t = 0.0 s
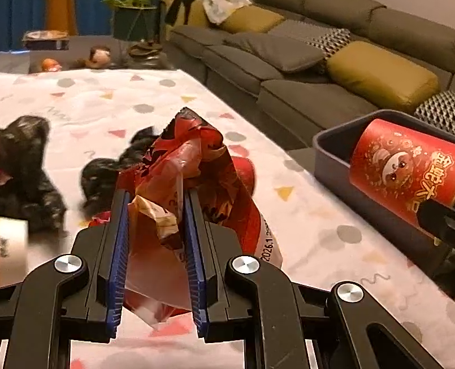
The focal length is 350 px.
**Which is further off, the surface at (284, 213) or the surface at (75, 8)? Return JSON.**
{"estimate": "surface at (75, 8)"}

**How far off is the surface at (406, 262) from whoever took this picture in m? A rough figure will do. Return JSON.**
{"estimate_m": 0.33}

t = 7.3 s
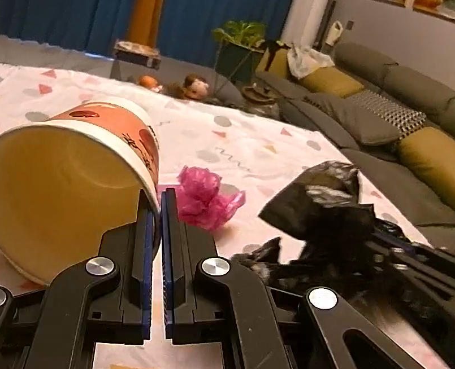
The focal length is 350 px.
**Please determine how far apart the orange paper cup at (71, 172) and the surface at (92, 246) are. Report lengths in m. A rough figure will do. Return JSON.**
{"estimate_m": 0.04}

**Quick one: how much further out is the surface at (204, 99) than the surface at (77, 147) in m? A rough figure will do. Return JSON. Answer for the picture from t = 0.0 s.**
{"estimate_m": 0.21}

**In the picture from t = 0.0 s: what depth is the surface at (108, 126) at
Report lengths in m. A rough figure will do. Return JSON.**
{"estimate_m": 0.46}

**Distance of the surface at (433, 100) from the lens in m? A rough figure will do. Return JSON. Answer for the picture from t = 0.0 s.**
{"estimate_m": 1.43}

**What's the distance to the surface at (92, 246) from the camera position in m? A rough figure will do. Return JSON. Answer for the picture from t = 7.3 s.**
{"estimate_m": 0.14}

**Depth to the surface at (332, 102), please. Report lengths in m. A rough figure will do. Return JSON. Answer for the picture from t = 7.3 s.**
{"estimate_m": 2.14}

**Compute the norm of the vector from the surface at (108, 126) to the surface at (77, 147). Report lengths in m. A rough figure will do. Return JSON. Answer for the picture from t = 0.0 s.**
{"estimate_m": 0.07}

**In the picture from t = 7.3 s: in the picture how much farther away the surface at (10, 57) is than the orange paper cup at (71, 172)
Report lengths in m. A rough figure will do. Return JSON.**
{"estimate_m": 1.96}

